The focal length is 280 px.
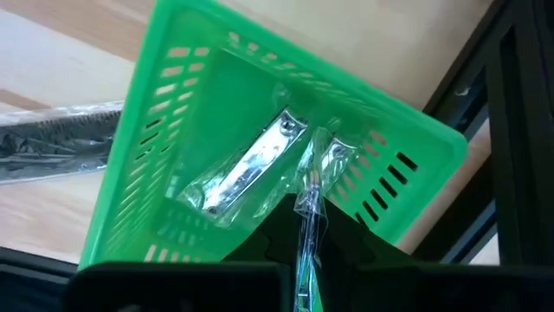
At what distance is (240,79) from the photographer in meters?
0.14

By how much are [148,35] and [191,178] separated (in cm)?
9.5

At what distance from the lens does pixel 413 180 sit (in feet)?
0.37

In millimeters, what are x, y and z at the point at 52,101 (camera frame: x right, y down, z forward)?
(-111, -27, 138)

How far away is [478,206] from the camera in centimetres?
16.3

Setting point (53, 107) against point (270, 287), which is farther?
point (53, 107)

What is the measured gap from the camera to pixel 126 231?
0.13 metres

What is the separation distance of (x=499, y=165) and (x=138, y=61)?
4.98 inches

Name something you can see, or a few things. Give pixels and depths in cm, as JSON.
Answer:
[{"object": "sachet", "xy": [314, 212], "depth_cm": 8.9}, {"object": "green bin", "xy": [173, 165], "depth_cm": 15.4}]

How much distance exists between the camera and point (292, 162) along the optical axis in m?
0.16

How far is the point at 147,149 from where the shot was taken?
0.11 metres

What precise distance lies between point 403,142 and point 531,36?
5.9cm

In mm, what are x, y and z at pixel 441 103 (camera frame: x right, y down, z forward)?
(85, -27, 144)

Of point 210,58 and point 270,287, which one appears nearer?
point 270,287

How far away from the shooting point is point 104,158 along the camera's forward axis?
151 millimetres

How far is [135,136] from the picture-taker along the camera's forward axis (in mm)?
92

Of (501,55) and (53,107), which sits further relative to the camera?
(53,107)

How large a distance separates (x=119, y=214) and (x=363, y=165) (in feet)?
0.37
